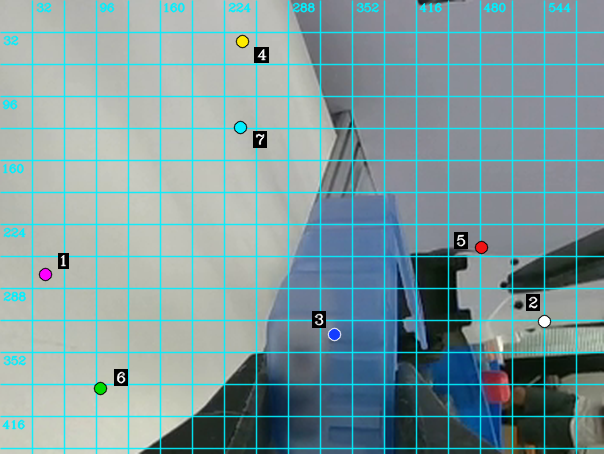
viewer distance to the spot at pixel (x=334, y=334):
0.11 metres
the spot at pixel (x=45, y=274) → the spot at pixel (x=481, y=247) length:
0.68 metres
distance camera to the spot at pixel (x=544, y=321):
0.51 metres
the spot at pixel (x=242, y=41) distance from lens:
0.58 metres
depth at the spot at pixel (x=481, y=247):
0.90 metres
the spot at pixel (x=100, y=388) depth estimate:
0.35 metres
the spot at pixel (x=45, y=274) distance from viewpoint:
0.33 metres
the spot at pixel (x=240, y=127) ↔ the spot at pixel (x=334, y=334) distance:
0.45 metres
